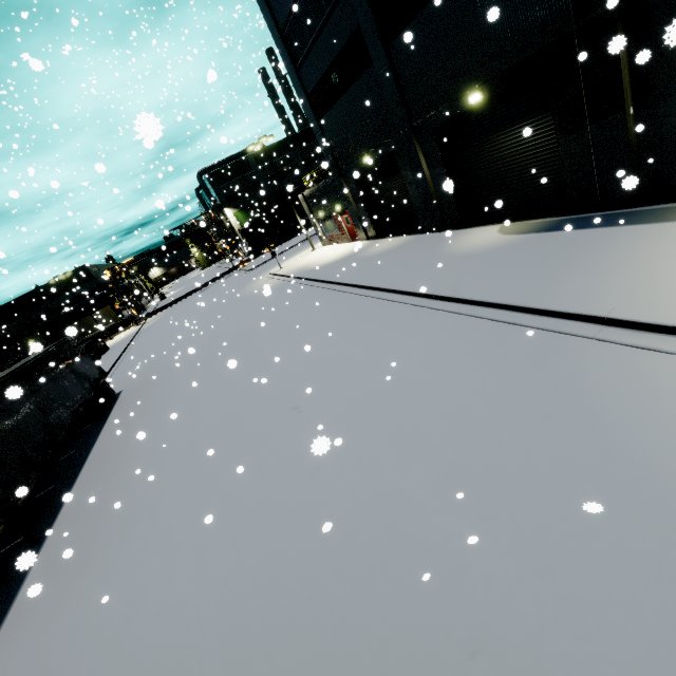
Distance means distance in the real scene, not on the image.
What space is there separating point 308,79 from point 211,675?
80.4ft

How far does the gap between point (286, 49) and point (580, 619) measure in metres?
25.8

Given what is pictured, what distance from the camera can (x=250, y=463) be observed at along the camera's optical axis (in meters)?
7.90

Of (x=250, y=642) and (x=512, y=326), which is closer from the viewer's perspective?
(x=250, y=642)

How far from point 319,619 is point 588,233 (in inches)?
436

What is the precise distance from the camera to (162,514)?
774 centimetres

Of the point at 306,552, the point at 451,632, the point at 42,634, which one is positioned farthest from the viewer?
the point at 42,634

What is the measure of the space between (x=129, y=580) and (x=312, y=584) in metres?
4.15

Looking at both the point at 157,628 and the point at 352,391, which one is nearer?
the point at 157,628

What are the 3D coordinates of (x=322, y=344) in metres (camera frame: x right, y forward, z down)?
(-0.55, 12.05, 0.24)

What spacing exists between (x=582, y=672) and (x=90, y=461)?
14990 millimetres

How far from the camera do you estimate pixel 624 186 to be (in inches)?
169

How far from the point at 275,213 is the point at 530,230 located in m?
54.9

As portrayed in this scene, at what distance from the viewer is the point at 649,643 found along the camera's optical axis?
2.95 m

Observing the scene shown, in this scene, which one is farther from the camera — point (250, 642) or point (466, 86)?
point (466, 86)

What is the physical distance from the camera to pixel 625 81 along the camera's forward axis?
27.3 ft

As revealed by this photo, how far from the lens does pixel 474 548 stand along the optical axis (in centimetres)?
421

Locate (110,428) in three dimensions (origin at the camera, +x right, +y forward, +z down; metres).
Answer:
(-9.98, 14.82, 3.96)

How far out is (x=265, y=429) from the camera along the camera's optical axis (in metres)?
8.90

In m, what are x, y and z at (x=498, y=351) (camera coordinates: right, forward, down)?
(3.47, 7.34, 0.29)

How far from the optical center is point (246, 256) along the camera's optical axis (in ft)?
224

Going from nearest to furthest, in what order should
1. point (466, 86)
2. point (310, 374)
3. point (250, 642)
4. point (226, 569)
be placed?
point (250, 642)
point (226, 569)
point (310, 374)
point (466, 86)

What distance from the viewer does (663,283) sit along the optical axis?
6391mm
